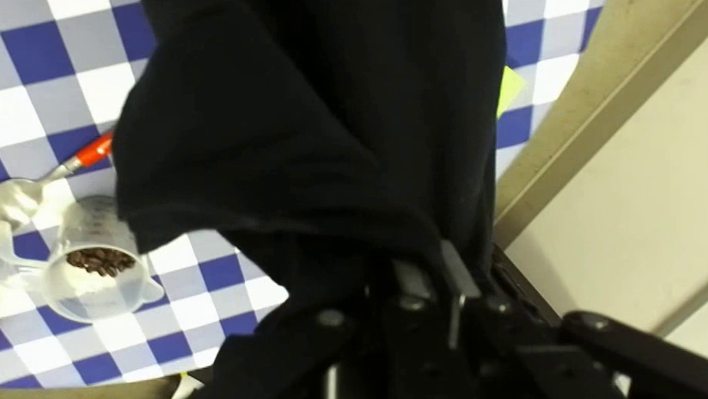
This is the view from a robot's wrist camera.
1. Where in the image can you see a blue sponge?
not in this picture
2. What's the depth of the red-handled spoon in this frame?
437 mm
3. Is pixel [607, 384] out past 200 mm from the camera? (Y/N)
N
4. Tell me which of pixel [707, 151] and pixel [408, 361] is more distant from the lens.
pixel [707, 151]
